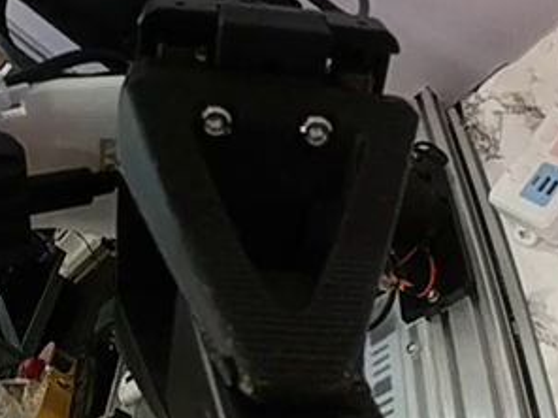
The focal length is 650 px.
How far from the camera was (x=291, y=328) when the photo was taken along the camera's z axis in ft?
0.319

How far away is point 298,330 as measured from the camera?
0.097 metres

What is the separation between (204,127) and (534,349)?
0.368 meters

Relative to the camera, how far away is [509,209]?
0.486 m

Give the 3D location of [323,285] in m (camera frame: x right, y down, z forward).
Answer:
(0.007, 0.012, 0.105)

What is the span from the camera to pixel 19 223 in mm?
159

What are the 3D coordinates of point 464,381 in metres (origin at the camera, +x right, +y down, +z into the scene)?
(0.136, 0.126, 0.453)

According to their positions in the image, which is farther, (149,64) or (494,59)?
(494,59)

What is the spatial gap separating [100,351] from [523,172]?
79.8 centimetres

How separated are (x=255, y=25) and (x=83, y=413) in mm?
1032

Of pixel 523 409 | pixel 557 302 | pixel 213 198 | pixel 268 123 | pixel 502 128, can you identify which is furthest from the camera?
pixel 502 128

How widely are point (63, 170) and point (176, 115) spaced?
5.4 cm

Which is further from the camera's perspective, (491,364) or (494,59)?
(494,59)

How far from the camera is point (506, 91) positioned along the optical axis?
2.044 feet

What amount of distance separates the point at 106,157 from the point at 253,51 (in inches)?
2.08

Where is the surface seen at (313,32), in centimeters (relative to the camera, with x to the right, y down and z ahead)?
(0.9, -4.1, 14.9)

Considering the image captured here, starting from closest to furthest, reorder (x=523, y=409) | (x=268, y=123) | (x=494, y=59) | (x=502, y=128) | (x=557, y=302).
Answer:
(x=268, y=123) < (x=523, y=409) < (x=557, y=302) < (x=502, y=128) < (x=494, y=59)

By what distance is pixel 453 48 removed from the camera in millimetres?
706

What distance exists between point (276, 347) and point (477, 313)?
0.425m

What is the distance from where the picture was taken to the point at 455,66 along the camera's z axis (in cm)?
71.9

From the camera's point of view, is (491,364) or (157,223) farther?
(491,364)

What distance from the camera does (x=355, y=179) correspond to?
0.410ft

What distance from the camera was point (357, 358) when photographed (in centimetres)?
9.6
